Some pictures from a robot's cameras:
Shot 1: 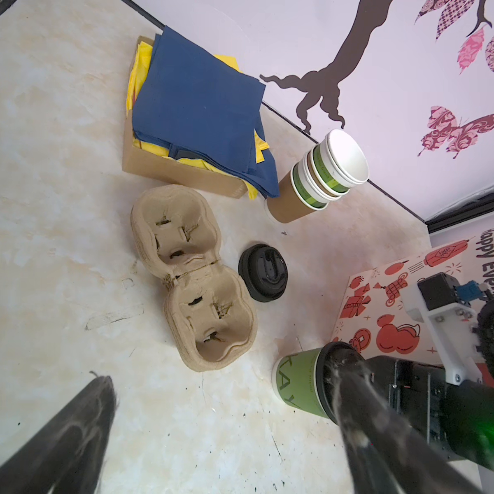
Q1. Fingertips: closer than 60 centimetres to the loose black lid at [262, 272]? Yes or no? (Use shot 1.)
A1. yes

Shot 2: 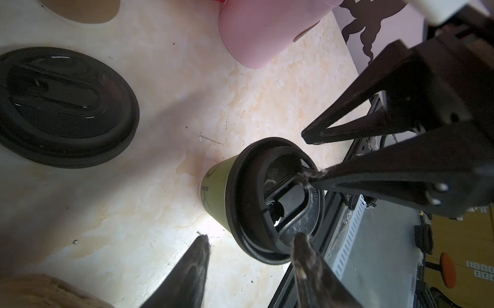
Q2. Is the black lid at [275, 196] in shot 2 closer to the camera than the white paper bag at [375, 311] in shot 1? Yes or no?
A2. yes

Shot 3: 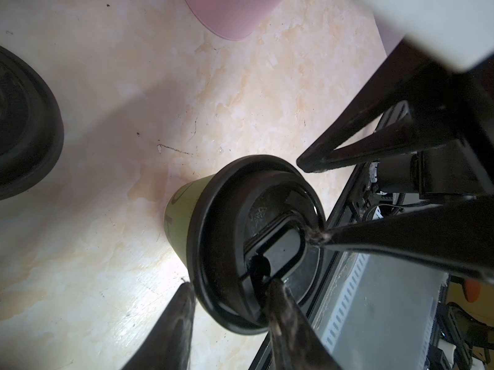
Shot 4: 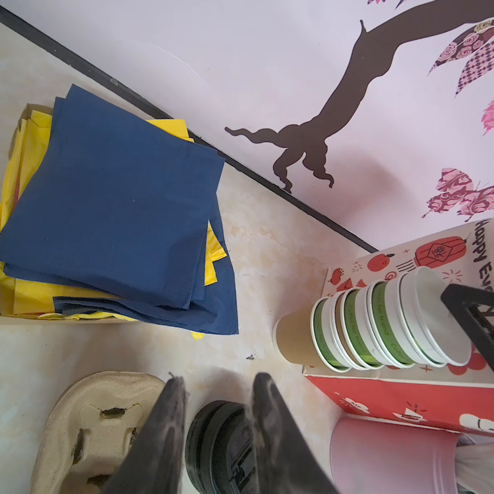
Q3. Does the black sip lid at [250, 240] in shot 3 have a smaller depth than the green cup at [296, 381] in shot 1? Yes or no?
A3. yes

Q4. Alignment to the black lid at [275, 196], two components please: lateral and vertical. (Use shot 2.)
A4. right 1.9 centimetres and up 0.6 centimetres

